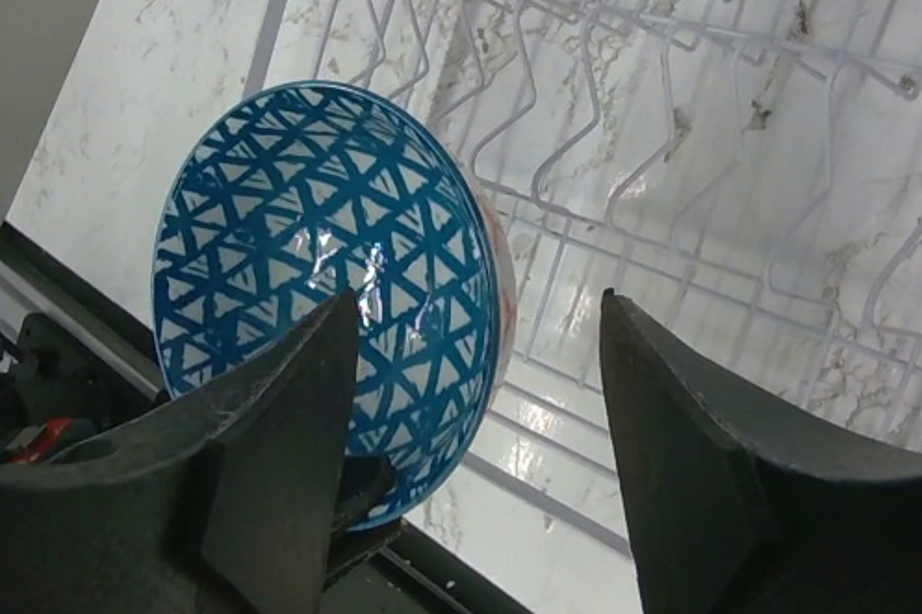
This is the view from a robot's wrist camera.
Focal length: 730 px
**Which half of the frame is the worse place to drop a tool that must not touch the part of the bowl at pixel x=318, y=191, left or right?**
left

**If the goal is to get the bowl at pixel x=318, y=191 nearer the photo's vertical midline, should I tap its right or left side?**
left

